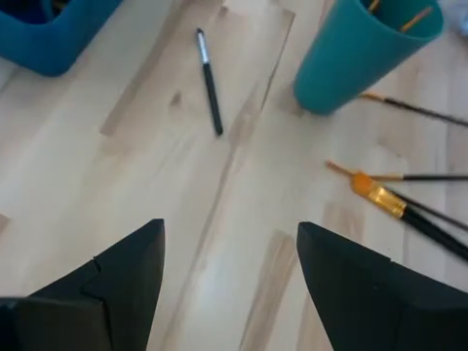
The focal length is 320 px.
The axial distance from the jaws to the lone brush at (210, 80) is twenty-four centimetres.
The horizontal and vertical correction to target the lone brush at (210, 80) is zero centimetres left and four centimetres up.
